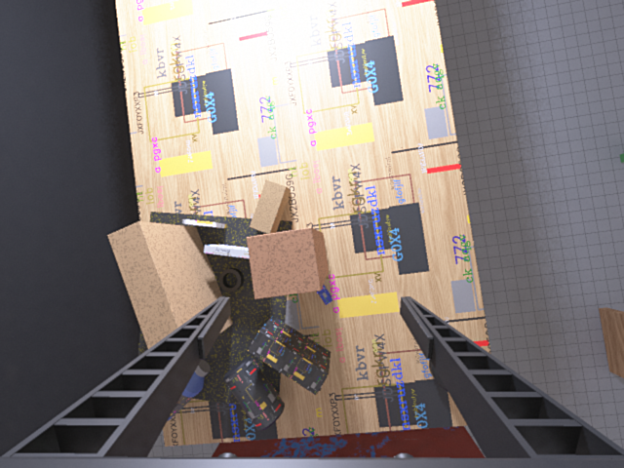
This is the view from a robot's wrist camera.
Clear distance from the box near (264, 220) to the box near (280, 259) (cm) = 2
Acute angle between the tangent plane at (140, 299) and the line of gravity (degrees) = 90
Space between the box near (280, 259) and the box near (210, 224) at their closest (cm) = 13
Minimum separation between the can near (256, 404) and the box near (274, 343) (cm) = 4
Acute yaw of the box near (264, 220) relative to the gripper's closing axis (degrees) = 70
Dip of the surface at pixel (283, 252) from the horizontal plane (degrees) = 0
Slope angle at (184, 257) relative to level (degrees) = 90
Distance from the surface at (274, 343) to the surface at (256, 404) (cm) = 14
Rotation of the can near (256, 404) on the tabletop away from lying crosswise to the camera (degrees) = 53
